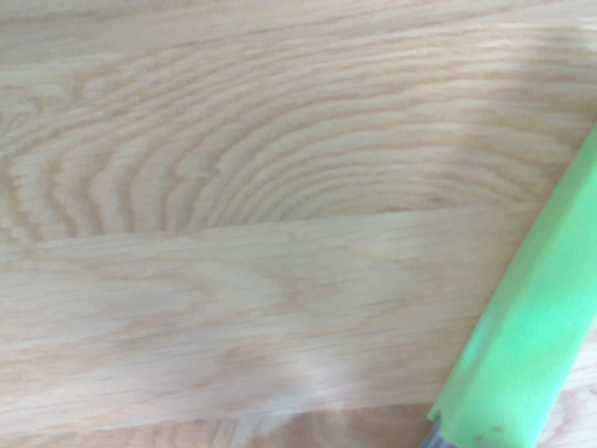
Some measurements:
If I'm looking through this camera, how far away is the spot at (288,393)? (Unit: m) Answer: 0.151 metres.
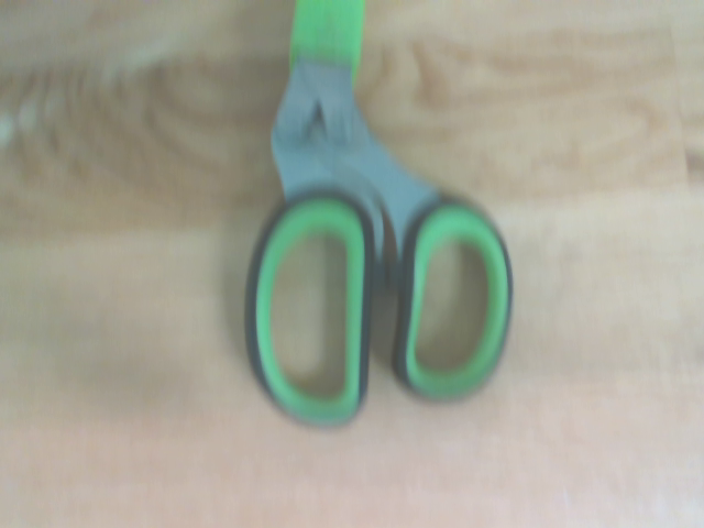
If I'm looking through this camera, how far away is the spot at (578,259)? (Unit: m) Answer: 0.205 metres.
